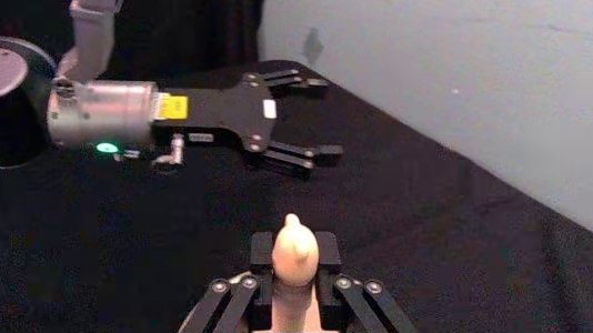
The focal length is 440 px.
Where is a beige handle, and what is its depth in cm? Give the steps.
Location: (292, 258)
Endpoints: (288, 284), (303, 226)
Size in pixels = sqrt((303 - 288)^2 + (284 - 226)^2) = 60 px
Actual size: about 1.9 cm
Depth = focal length * actual size / size in pixels = 440 * 1.9 / 60 = 13.9 cm
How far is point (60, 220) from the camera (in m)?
0.436
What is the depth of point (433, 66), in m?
0.564
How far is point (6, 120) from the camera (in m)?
0.314
